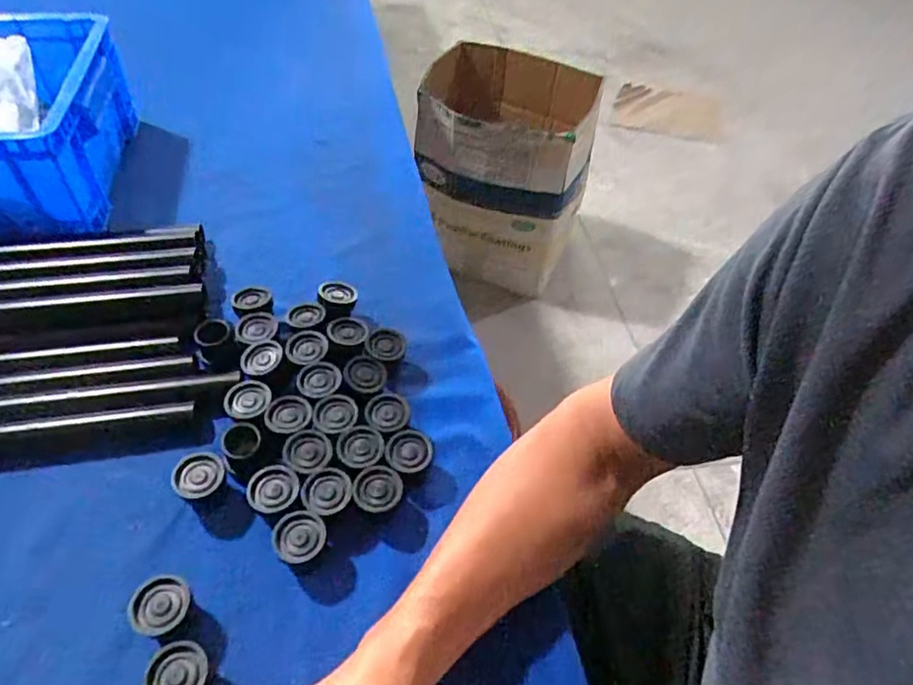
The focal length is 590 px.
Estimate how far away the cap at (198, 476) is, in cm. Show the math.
Endpoints: (171, 475), (225, 475)
Real size ≈ 4.0 cm
Size in the image = 225 - 171 = 54 px
Distance = focal length * real size / size in the image = 590 * 4.0 / 54 = 43.7 cm
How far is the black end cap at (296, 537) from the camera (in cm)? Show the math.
Endpoints: (299, 510), (299, 565)
Real size ≈ 3.9 cm
Size in the image = 565 - 510 = 55 px
Distance = focal length * real size / size in the image = 590 * 3.9 / 55 = 41.8 cm
